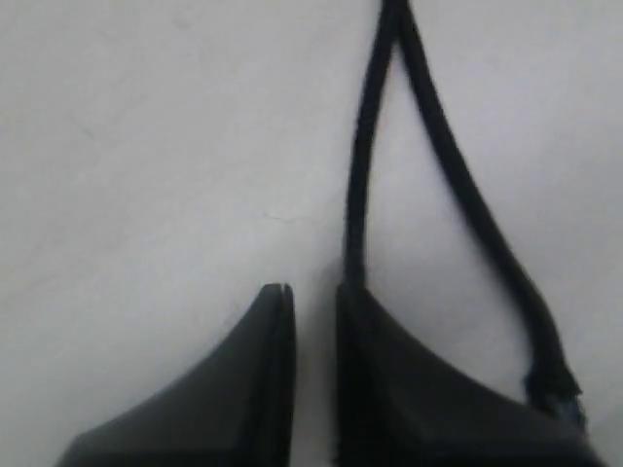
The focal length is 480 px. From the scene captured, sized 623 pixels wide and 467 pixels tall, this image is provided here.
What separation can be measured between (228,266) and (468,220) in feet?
0.249

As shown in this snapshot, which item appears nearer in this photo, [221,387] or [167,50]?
[221,387]

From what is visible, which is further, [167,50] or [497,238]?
[167,50]

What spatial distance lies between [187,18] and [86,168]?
62mm

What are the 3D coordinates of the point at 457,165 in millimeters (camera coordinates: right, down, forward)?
(44, -14, 145)

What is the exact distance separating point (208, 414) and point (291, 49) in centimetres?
12.7

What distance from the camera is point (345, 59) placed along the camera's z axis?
6.23 inches

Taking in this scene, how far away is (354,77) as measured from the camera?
0.157m

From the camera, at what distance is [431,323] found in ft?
0.472

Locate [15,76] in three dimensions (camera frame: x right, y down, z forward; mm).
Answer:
(-103, -48, 170)

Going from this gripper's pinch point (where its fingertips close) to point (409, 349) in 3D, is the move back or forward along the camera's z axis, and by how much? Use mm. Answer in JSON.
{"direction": "back", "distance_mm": 37}

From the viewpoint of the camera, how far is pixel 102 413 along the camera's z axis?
0.494ft

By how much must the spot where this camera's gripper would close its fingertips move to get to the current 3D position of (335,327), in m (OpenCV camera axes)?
(0.006, 0.004, 0.027)

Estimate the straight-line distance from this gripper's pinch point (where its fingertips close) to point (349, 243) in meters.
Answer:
0.037

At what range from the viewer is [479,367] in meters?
0.141

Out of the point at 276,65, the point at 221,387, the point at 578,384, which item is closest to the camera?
the point at 221,387

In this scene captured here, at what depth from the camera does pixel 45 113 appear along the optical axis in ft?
0.547

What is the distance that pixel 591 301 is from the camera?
0.459 feet

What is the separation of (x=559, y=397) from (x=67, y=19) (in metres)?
0.198

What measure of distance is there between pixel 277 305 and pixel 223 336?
56 mm

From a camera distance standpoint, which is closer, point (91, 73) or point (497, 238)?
point (497, 238)

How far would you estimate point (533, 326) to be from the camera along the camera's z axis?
0.138m

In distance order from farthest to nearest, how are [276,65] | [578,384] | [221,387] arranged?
[276,65]
[578,384]
[221,387]

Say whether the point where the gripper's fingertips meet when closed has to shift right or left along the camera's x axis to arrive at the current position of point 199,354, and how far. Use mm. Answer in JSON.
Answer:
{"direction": "left", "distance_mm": 36}

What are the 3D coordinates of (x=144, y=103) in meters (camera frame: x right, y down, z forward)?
(-0.056, -0.037, 0.163)

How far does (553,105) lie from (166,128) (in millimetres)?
124

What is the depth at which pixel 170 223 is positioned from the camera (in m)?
0.157
